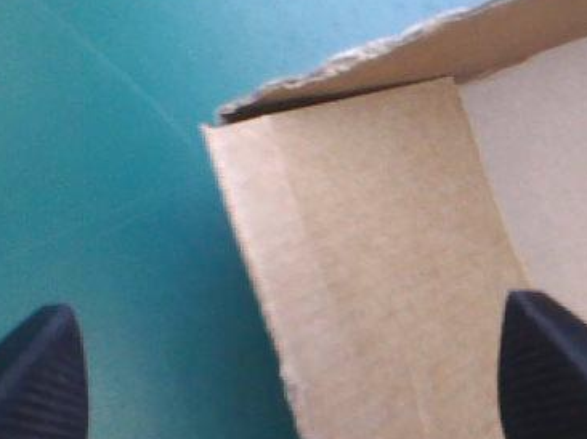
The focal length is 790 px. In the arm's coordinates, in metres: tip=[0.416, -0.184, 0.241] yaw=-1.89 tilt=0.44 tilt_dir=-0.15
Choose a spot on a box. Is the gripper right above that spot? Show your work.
Box: pixel (582, 138)
Spot straight below the gripper: (325, 270)
Error right in the image ~ 0.087 m
Error up in the image ~ 0.042 m
Image right, in the arm's axes = (cos(yaw), sin(yaw)) = (cos(-1.89), sin(-1.89)) = (-0.314, -0.949)
Image up, in the arm's axes = (-sin(yaw), cos(yaw)) = (0.949, -0.314)
Move = error right * image right + error up * image up = 0.087 * (-0.314, -0.949) + 0.042 * (0.949, -0.314) = (0.013, -0.096) m
Goal = tip + move = (0.416, -0.184) + (0.013, -0.096) = (0.429, -0.280) m
Distance to move = sqrt(0.013**2 + (-0.096)**2) = 0.097 m
Lined up (within 0.02 m)? 0.097 >= 0.02, so no
